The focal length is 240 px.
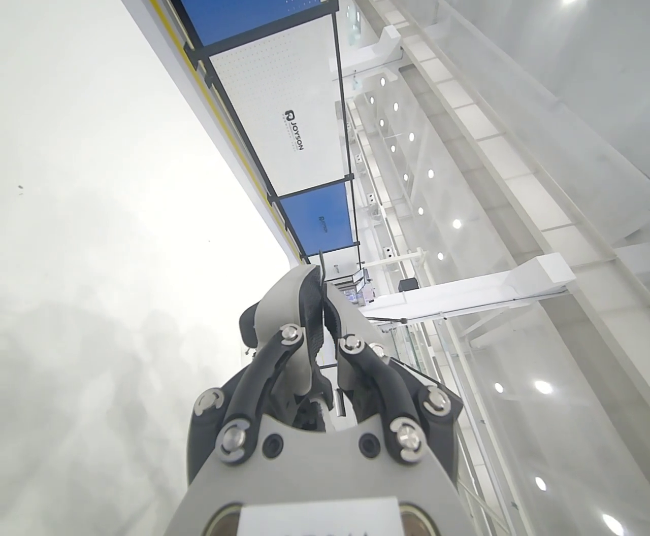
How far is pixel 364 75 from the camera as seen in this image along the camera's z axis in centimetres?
565.4

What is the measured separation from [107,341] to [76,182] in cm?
13.1

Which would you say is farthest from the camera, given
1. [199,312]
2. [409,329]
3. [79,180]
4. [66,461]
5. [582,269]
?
[409,329]

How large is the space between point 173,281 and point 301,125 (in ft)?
7.414

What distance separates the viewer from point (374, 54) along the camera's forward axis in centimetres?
526.8

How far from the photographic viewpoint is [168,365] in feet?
0.765

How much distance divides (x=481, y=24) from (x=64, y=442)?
6.535 metres

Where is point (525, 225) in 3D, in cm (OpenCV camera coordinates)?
(348.6, -98.4, 387.4)

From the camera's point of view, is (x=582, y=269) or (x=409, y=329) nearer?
(x=582, y=269)

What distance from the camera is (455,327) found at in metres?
5.242

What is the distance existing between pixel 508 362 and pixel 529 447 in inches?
55.30

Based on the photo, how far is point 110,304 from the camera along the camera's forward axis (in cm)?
19.0

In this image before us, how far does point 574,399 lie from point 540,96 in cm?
438.1

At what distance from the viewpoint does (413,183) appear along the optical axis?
5980 mm

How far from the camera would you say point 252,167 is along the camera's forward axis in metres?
2.363

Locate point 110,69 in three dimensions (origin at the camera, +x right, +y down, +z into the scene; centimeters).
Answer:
(-22.1, -22.3, 22.9)

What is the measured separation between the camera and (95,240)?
0.187 metres

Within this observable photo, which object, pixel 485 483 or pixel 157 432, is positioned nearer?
pixel 157 432

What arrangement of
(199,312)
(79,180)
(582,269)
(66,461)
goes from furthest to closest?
(582,269) → (199,312) → (79,180) → (66,461)

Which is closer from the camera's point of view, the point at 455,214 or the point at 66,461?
the point at 66,461

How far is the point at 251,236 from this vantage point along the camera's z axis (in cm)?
51.2

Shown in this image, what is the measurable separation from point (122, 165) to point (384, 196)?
695.4cm

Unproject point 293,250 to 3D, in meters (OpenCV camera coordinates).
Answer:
(-0.421, -0.479, 3.411)
